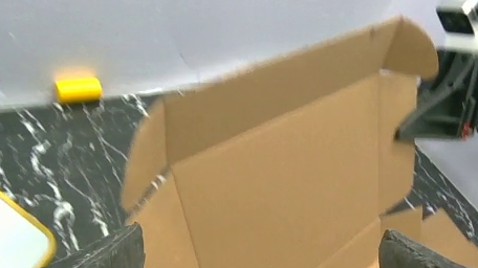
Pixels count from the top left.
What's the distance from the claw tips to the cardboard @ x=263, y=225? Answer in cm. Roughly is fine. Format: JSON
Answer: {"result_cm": 22}
